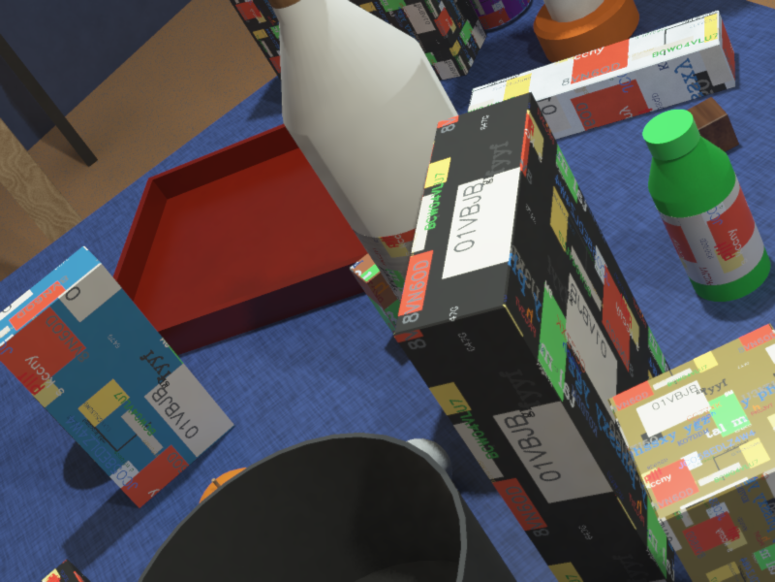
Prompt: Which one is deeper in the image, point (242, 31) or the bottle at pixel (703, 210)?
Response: point (242, 31)

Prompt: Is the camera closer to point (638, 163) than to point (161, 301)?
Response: Yes

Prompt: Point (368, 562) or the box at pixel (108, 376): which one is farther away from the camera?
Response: box at pixel (108, 376)

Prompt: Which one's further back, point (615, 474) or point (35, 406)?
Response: point (35, 406)

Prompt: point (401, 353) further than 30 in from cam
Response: Yes

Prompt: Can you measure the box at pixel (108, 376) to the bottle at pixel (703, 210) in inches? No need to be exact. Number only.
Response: 16

